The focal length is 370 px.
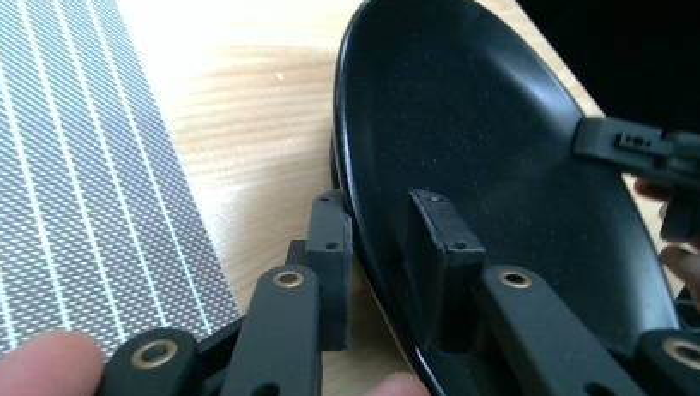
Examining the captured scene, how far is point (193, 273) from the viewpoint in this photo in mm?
140

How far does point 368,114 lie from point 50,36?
0.457ft

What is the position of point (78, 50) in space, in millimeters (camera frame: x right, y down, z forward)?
(-118, -64, 160)

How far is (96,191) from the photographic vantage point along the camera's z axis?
13.7 cm

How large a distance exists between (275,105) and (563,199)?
0.169 meters

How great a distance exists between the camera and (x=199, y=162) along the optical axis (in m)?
0.164

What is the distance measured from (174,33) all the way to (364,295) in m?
0.164

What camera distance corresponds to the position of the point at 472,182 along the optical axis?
18.7 centimetres

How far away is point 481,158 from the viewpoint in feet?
0.648

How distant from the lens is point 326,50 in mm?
247

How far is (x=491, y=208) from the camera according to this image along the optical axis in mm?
186

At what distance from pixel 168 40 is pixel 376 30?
10.5 cm

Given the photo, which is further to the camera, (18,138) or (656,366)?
(18,138)

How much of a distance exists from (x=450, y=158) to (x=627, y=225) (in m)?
0.116

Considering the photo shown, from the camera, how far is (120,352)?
0.057m

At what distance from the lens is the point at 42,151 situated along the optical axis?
13.4cm

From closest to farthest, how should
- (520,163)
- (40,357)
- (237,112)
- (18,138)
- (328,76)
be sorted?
(40,357), (18,138), (237,112), (520,163), (328,76)

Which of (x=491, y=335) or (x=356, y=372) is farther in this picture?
(x=356, y=372)

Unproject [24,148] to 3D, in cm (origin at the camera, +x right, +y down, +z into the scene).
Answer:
(-11.7, -1.8, 13.2)

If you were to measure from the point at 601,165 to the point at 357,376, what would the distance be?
184mm

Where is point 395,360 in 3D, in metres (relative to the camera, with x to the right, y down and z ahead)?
(0.020, 0.072, 0.165)

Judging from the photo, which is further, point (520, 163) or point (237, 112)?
point (520, 163)

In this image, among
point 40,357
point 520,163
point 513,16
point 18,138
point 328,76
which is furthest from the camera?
point 513,16
